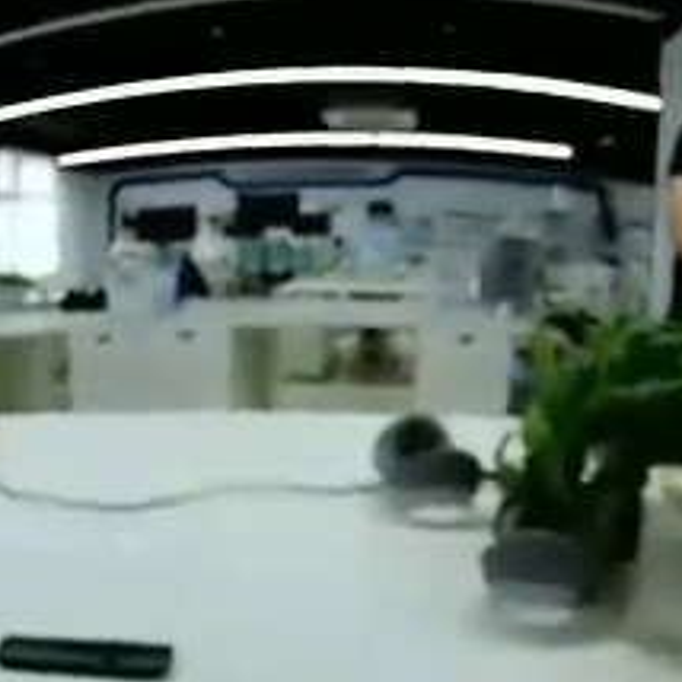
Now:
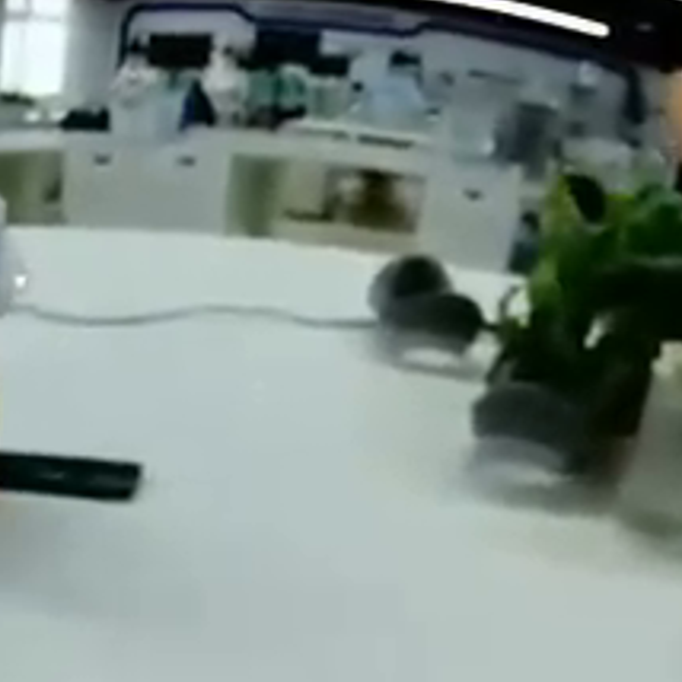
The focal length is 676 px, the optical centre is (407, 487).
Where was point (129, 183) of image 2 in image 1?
[132, 361]
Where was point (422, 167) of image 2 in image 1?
[413, 317]
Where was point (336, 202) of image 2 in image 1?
[335, 361]
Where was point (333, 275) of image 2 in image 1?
[337, 439]
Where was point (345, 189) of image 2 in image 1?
[343, 347]
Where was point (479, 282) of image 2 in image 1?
[476, 432]
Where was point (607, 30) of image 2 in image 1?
[570, 150]
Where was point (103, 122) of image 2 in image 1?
[101, 301]
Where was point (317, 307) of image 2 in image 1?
[324, 474]
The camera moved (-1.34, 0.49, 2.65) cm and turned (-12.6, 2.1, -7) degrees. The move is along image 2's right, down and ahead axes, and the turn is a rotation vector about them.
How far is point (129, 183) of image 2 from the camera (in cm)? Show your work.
Same point in image 1: (132, 361)
Lens distortion: too large to triangulate
Depth: about 233.2 cm
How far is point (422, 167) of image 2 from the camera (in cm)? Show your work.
Same point in image 1: (413, 317)
Lens distortion: too large to triangulate
Depth: about 241.7 cm
